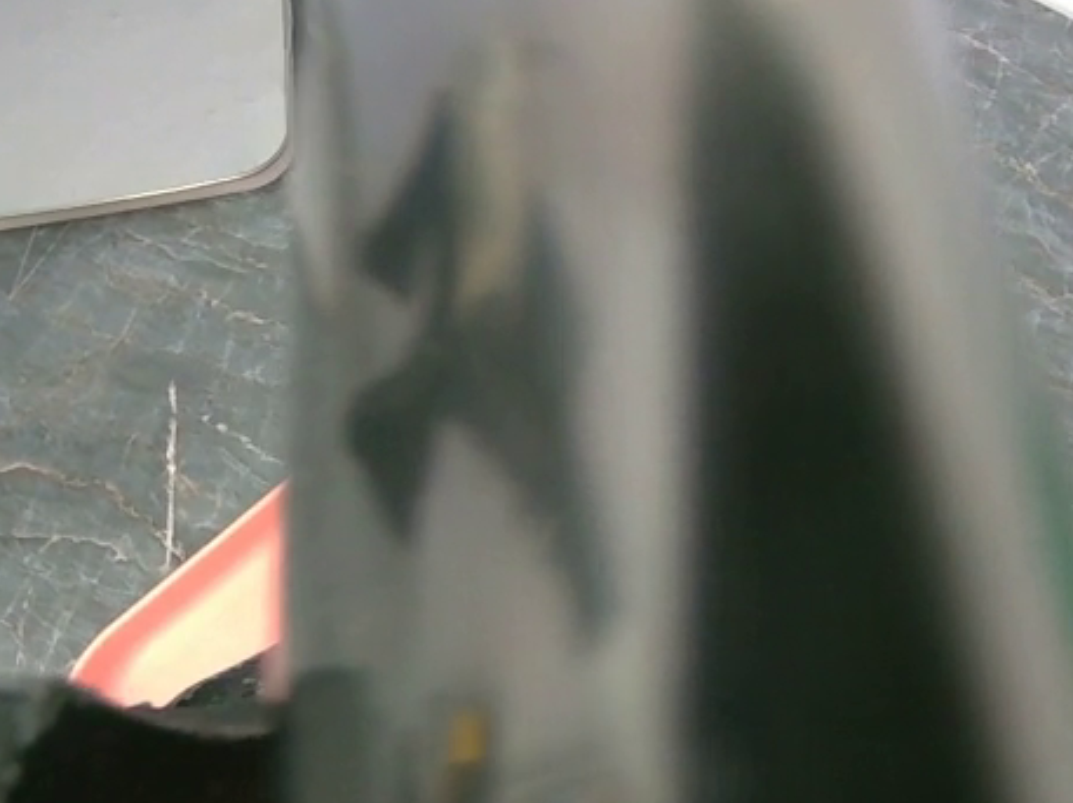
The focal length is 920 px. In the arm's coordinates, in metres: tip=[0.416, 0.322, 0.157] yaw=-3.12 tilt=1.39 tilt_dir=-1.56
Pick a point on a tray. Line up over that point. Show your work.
Tray: at (78, 52)
Going straight down, the gripper lands at: (595, 695)
Gap right in the image ≈ -0.218 m
Gap up in the image ≈ 0.262 m
Image right, in the arm's axes = (cos(yaw), sin(yaw)) = (cos(-3.12), sin(-3.12)) = (-1.000, -0.022)
Image up, in the arm's axes = (-sin(yaw), cos(yaw)) = (0.022, -1.000)
Move = gap right × image right + gap up × image up = -0.218 × (-1.000, -0.022) + 0.262 × (0.022, -1.000) = (0.224, -0.257) m
Target = tip + move = (0.416, 0.322) + (0.224, -0.257) = (0.640, 0.065) m
Distance to move = √(0.224² + (-0.257)²) = 0.341 m
Lined up before moving (within 0.02 m)? 0.341 ≥ 0.02, so no
